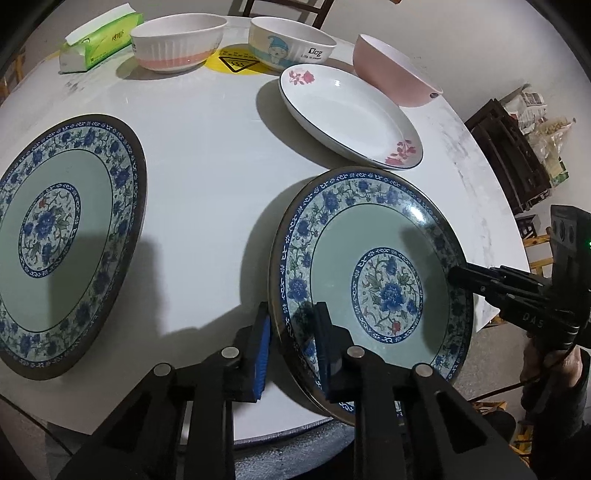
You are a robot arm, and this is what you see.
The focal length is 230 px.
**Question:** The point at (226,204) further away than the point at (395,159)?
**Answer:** No.

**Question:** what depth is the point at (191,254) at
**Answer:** 0.123 metres.

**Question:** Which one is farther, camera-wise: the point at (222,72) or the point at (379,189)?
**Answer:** The point at (222,72).

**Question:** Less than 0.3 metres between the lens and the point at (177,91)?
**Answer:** Yes.

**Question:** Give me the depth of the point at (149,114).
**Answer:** 0.144 metres.

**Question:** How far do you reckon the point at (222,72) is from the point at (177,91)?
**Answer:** 0.066 metres.

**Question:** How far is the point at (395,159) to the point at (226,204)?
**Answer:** 0.176 metres.

